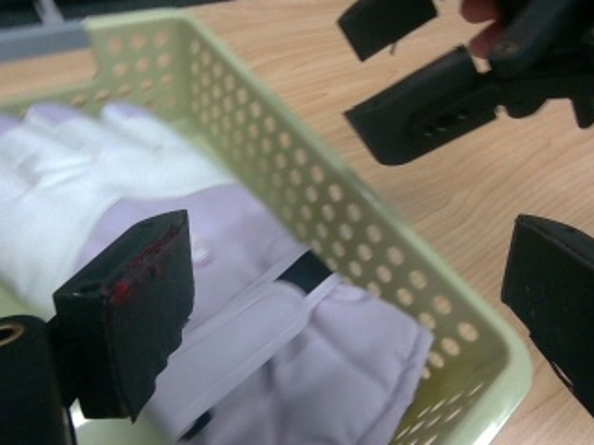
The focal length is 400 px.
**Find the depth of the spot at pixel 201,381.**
Around 14.9 centimetres

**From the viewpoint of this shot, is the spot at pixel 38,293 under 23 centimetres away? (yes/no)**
Yes

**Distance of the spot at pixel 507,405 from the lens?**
Around 13.9 centimetres

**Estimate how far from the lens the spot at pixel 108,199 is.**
Around 18.1 centimetres

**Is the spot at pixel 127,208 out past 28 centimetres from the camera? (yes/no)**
No

